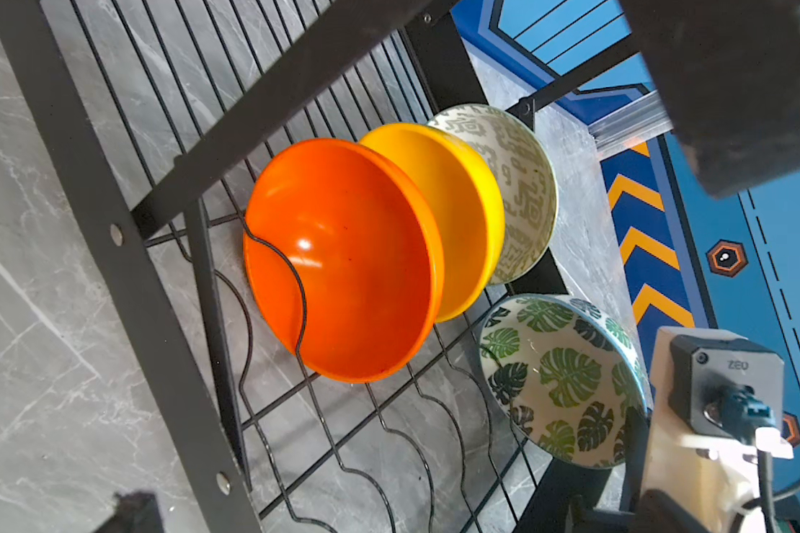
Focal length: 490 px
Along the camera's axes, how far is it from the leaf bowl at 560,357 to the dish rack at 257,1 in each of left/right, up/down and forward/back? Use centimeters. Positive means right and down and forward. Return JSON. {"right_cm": -21.7, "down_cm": -23.4, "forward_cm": -3.9}
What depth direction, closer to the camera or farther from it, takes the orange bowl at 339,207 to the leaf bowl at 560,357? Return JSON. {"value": "farther"}
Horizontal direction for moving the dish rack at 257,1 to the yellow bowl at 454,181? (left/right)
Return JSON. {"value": "right"}
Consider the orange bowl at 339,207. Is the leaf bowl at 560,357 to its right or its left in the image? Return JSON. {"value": "right"}
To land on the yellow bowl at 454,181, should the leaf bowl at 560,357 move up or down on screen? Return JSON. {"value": "up"}
